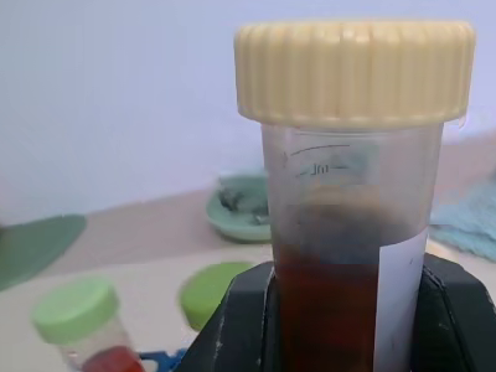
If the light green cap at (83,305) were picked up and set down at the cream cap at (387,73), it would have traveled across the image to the right.
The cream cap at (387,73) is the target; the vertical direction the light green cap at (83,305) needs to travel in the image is up.
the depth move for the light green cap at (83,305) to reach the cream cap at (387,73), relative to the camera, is closer
